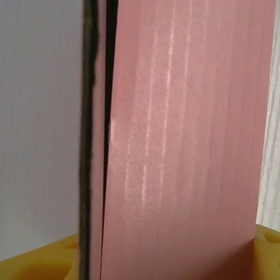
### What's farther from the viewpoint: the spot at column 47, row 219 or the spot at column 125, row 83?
spot at column 47, row 219

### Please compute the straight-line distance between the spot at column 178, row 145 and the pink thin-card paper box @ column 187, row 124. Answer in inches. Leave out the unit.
0.2

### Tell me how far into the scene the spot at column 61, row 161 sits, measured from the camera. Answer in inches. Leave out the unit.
7.1

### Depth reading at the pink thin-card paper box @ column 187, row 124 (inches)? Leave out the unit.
2.6

